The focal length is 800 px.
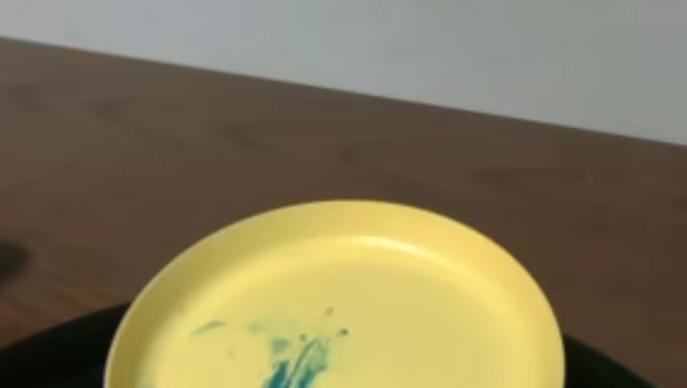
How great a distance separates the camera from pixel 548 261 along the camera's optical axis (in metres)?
0.444

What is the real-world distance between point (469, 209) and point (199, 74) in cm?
30.2

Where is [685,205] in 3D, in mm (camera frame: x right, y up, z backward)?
(226, -7, -501)

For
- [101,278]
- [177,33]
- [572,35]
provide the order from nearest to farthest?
[101,278]
[572,35]
[177,33]

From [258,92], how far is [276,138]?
0.293ft

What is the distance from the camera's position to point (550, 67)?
0.588m

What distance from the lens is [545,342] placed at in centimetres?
33.0

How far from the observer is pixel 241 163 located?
551mm

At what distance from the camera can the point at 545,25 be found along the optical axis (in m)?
0.576

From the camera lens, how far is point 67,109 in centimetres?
63.0

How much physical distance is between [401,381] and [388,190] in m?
0.201

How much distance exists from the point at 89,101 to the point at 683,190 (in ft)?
1.470

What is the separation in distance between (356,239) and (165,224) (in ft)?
0.454

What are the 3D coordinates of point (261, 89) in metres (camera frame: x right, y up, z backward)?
(-0.065, 0.085, -0.668)

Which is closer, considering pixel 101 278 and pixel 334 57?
pixel 101 278

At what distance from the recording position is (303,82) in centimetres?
68.0

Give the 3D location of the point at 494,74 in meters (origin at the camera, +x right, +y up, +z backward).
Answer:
(0.118, 0.092, -0.609)

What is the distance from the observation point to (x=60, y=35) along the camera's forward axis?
0.760 meters

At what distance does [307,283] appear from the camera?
38.2 cm

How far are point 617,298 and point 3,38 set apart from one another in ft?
2.021

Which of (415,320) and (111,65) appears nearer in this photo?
(415,320)

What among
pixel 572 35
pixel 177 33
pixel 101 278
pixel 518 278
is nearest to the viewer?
pixel 518 278
